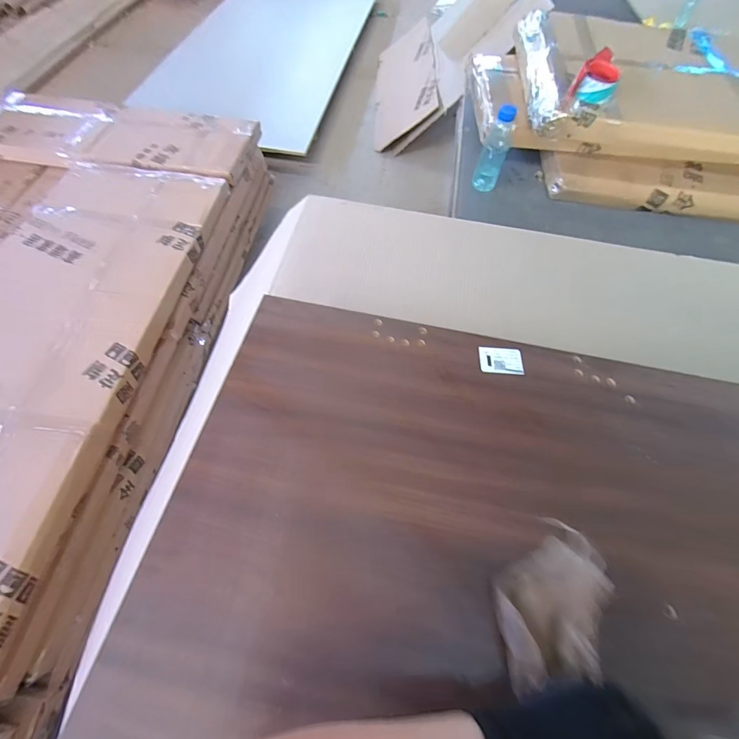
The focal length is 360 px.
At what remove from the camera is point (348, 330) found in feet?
1.719

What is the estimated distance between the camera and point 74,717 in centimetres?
31.8

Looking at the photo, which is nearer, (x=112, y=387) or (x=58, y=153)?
(x=112, y=387)

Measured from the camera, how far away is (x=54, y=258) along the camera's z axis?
1.096 meters

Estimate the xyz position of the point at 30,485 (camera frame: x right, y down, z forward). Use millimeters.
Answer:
(-773, 264, 833)

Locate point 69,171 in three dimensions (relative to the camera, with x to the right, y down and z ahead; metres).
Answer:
(-1.053, -0.694, 1.264)

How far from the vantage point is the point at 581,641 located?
0.337 metres

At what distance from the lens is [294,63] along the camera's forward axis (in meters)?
1.967

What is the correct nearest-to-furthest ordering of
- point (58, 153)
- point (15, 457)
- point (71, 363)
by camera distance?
point (15, 457) < point (71, 363) < point (58, 153)

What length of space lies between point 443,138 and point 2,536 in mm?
2206

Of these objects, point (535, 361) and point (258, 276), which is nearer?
point (535, 361)

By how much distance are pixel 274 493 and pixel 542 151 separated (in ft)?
3.591

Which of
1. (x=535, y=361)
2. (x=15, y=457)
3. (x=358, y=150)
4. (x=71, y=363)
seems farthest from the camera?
(x=358, y=150)

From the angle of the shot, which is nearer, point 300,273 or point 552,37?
point 300,273

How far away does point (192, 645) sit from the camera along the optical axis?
1.128 ft

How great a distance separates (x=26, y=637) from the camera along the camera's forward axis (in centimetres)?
79.6

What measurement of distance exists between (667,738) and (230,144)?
5.738 ft

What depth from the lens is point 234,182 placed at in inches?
53.34

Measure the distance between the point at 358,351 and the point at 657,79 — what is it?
1.173 m

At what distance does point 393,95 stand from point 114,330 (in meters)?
2.026

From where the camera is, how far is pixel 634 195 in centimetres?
89.5

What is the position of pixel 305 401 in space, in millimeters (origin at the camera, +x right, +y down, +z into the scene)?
(-82, 41, 465)

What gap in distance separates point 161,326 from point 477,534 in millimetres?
1048
